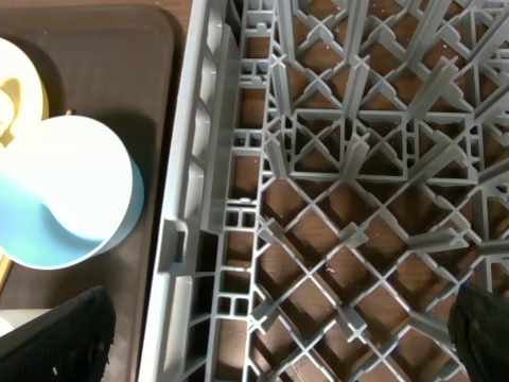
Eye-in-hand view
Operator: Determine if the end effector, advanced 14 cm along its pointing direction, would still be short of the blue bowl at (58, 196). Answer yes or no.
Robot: Yes
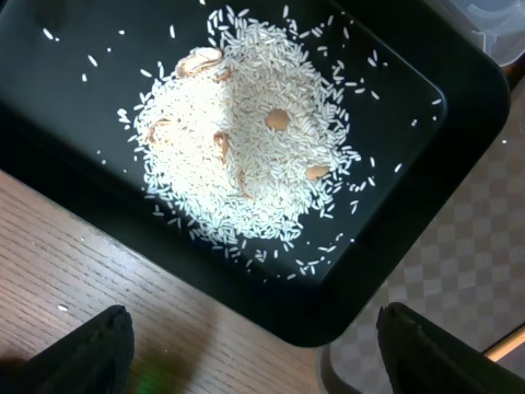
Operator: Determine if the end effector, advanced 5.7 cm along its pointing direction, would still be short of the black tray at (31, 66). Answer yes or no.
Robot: Yes
